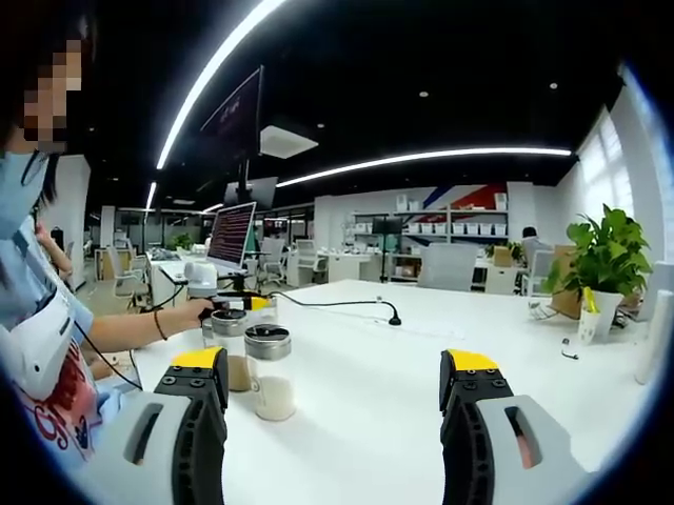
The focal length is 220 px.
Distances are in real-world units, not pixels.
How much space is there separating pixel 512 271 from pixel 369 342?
105.71 inches

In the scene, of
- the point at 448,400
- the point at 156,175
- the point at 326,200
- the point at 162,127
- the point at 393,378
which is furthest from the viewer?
the point at 326,200

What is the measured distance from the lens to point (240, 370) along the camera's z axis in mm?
275

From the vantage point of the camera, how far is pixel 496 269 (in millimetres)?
2263

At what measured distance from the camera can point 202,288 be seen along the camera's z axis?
0.400 metres

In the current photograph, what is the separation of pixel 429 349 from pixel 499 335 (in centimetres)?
23.1

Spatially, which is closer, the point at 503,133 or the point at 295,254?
the point at 503,133

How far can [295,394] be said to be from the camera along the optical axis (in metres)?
0.289

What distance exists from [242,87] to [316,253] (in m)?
3.584

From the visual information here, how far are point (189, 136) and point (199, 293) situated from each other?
3.730 metres

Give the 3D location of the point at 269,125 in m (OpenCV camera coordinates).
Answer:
(-0.915, -1.763, 2.642)

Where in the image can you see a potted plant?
(609, 253)

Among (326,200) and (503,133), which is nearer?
(503,133)

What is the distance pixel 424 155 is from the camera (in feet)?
10.752

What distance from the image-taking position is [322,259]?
4.115m

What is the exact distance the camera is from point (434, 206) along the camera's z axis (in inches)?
196.19

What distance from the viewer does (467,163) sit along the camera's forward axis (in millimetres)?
4017

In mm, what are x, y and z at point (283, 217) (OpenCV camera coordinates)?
(-1393, -956, 5917)
